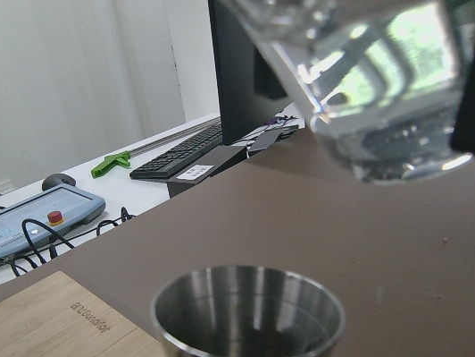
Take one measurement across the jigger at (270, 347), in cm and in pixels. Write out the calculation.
True size ≈ 5.0 cm
Edge pixels: (163, 347), (331, 347)
Apparent size = 331 − 163 = 168 px
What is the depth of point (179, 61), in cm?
218.9
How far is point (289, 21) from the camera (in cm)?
9.8
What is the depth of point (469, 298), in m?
0.394
